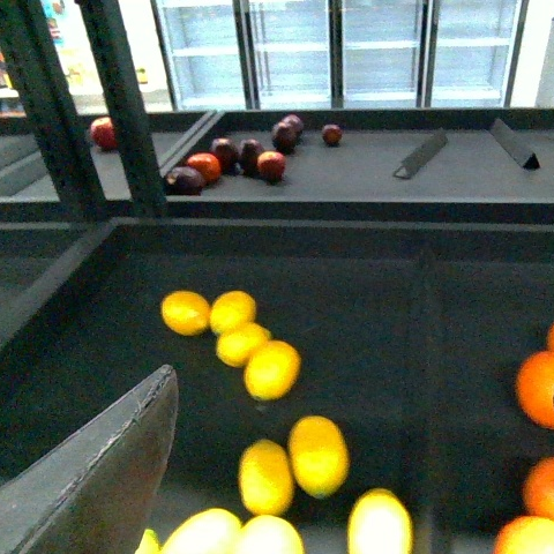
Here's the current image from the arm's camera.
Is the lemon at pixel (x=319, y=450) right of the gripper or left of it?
Left
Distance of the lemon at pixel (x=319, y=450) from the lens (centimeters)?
Approx. 49.1 cm
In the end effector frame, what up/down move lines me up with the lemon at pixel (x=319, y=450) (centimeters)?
33.2 cm down
